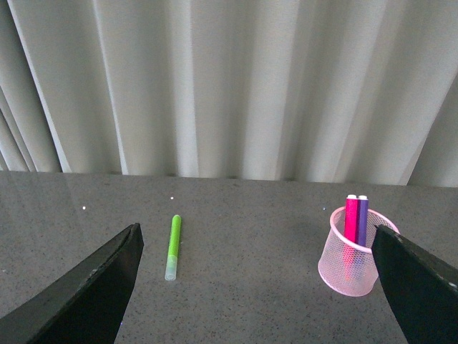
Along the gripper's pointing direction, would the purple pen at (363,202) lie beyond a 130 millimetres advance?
Yes
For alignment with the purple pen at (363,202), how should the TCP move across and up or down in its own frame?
174 millimetres to the right and 154 millimetres down
